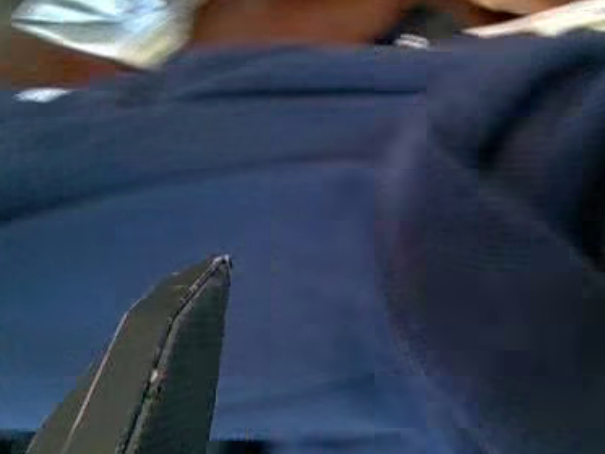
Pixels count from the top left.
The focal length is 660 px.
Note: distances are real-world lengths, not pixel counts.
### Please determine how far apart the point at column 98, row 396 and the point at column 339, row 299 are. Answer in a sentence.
Measured point to point, the point at column 98, row 396 and the point at column 339, row 299 are 6.1 cm apart.

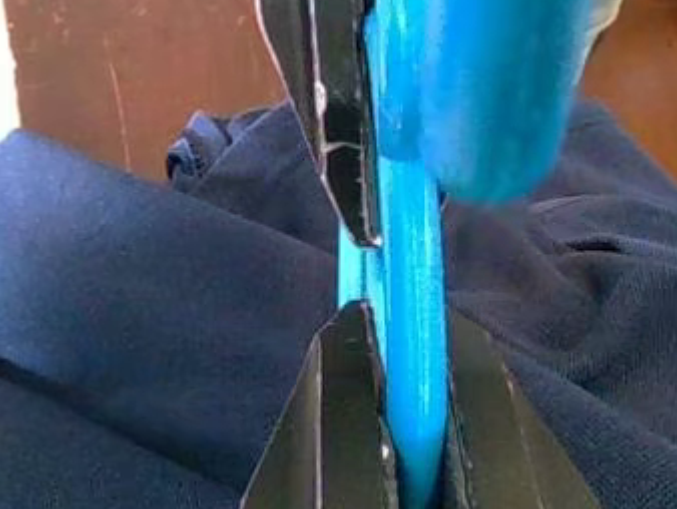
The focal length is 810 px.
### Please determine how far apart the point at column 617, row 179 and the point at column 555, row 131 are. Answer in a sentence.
Measured point to point, the point at column 617, row 179 and the point at column 555, row 131 are 26.5 cm apart.

